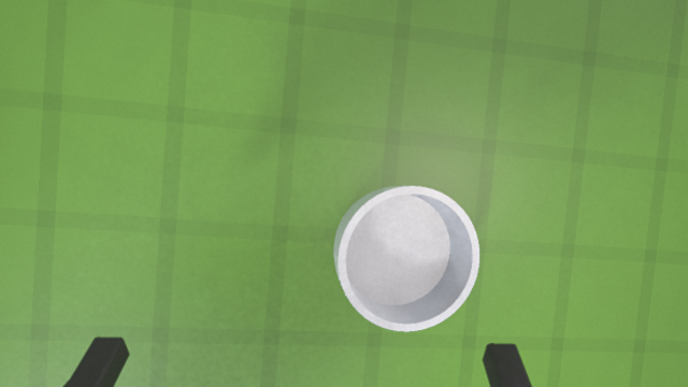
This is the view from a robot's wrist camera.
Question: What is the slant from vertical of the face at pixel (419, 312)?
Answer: 3 deg

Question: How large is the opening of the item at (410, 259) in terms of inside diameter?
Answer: 50 mm

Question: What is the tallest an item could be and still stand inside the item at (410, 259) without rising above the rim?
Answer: 19 mm

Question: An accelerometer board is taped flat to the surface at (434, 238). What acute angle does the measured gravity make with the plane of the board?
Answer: 90 deg

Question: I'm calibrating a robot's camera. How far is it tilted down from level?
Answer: 80 deg

